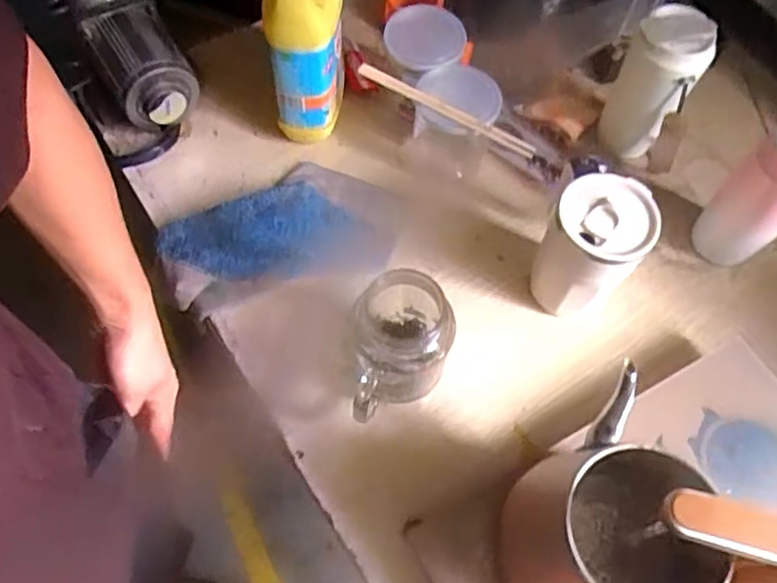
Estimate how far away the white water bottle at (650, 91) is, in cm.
71.2
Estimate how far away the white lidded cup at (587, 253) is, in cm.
62.0
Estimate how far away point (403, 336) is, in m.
0.534
